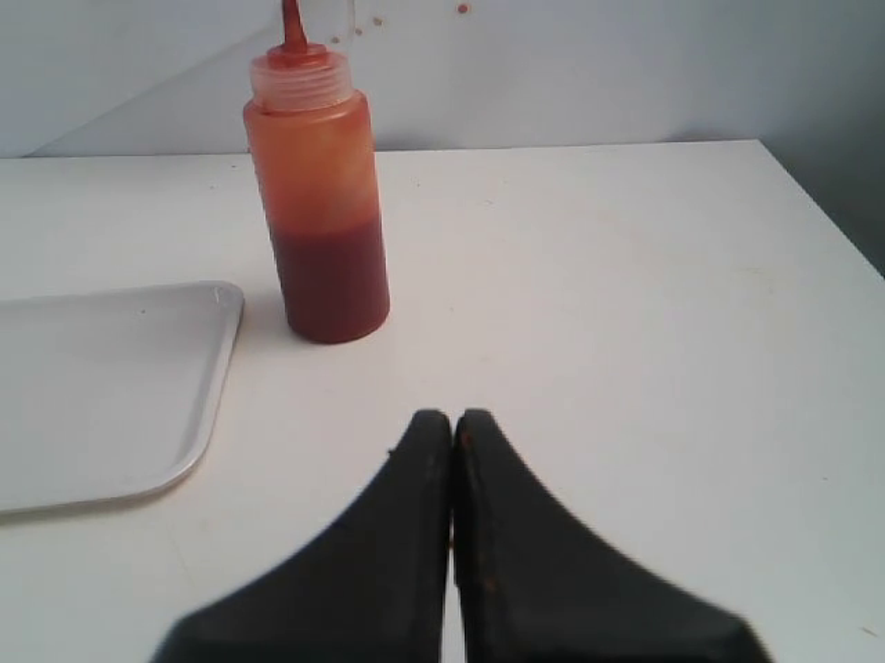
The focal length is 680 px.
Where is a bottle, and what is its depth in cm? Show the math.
Location: (309, 127)
Opposite edges: (258, 182), (373, 158)
Apparent span = √((373 − 258)² + (182 − 158)²) = 117 px
Real span ≈ 7.1 cm
Depth = focal length × real span / apparent span = 680 × 7.1 / 117 = 41.3 cm
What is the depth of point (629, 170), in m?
0.721
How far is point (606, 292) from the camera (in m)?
0.512
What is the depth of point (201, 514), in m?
0.345
